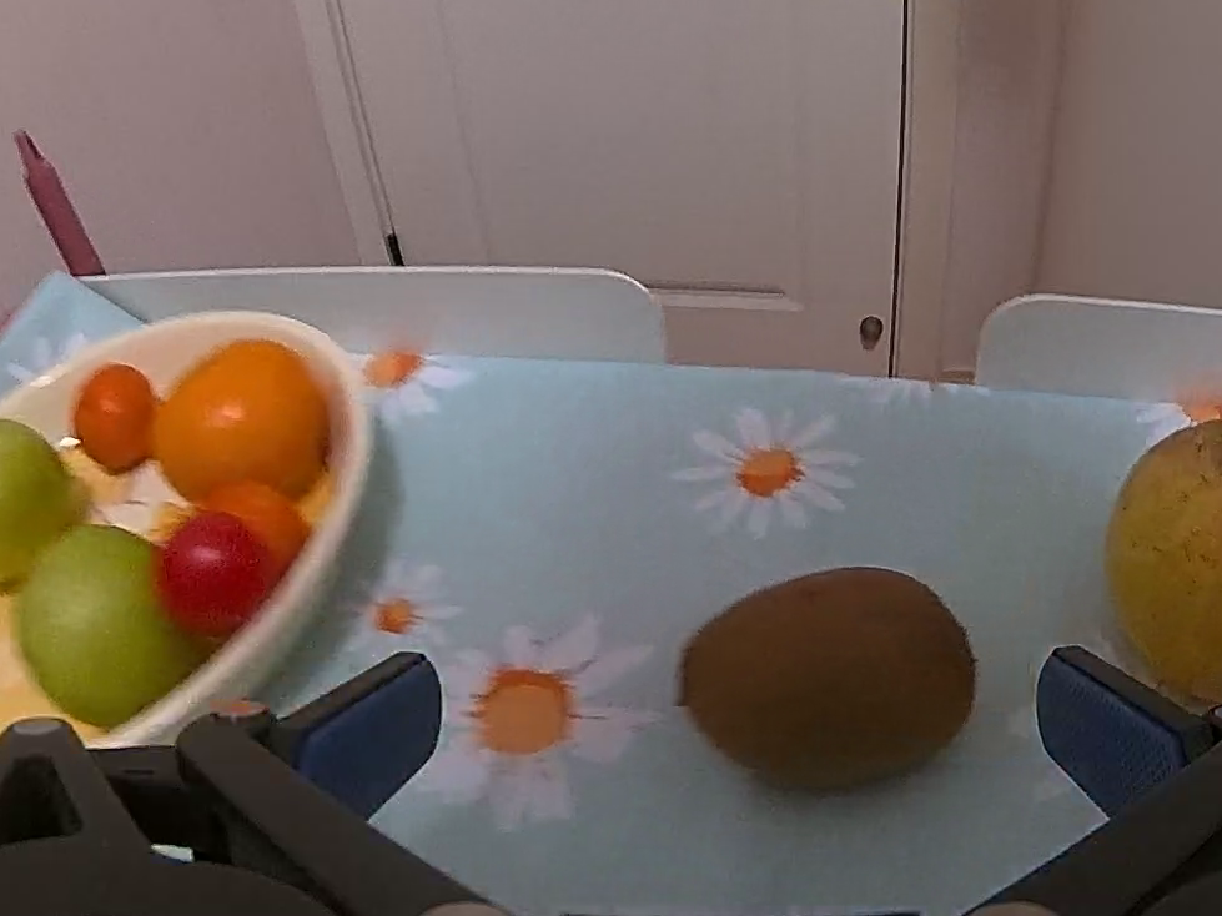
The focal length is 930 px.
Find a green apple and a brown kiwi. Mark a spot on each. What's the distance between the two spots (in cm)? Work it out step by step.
Green apple: at (100, 642), depth ≈ 18.1 cm
Brown kiwi: at (828, 680), depth ≈ 18.5 cm
Gap in the image plane ≈ 17.1 cm
Depth gap = 18.5 - 18.1 = 0.4 cm
Total distance = √(gap in the image plane² + depth gap²) = √(17.1² + 0.4²) = 17.1 cm
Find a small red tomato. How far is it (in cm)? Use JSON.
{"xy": [211, 574], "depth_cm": 18.8}
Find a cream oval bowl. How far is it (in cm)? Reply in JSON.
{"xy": [225, 675], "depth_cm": 18.6}
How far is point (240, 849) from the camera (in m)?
0.07
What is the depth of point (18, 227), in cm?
68.3
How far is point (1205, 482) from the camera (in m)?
0.19
